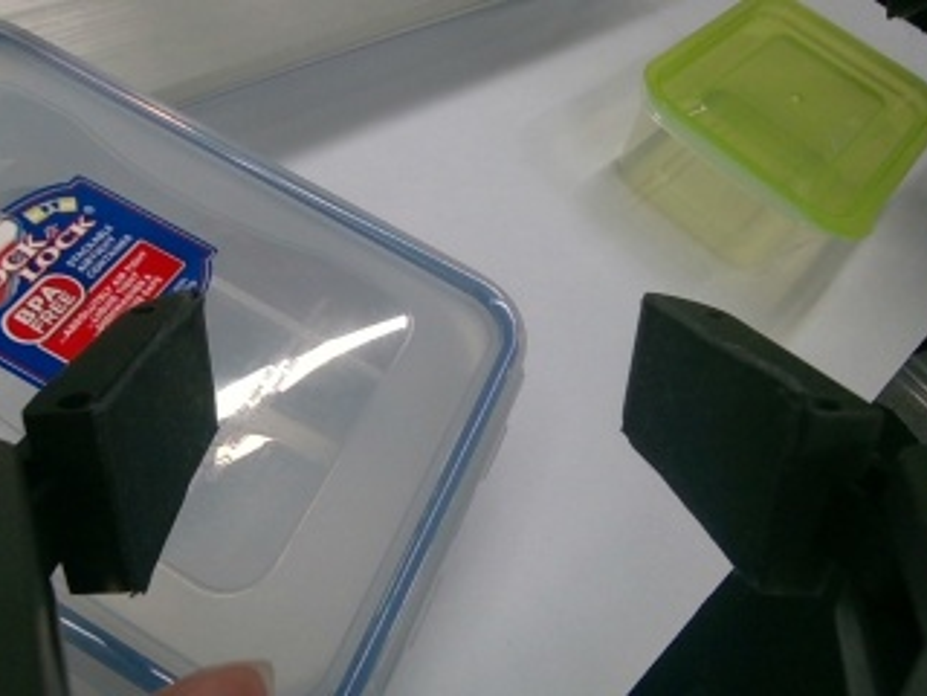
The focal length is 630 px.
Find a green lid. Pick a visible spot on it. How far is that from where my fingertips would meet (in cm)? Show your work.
Where the fingertips would meet: pixel (407, 321), depth: about 10.8 cm
Green lid: pixel (792, 105), depth: about 28.7 cm
Forward = object depth - fingertip depth = 28.7 - 10.8 = 17.9 cm
Right of the fingertips: about 18.5 cm
Down from the fingertips: about -10.7 cm
Total distance = sqrt(forward^2 + right^2 + down^2) = sqrt(17.9^2 + 18.5^2 + (-10.7)^2) = 27.9 cm
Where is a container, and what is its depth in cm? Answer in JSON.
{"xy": [363, 337], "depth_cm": 23.3}
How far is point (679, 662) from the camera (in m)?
0.197
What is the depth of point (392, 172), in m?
0.279
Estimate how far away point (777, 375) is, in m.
0.076
